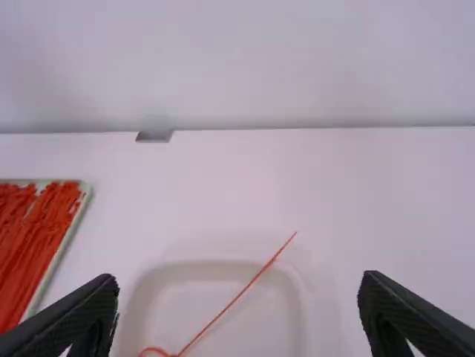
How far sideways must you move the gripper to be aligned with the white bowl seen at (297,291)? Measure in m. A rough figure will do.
0.06m right
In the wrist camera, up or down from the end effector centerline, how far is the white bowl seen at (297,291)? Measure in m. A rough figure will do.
0.16m down
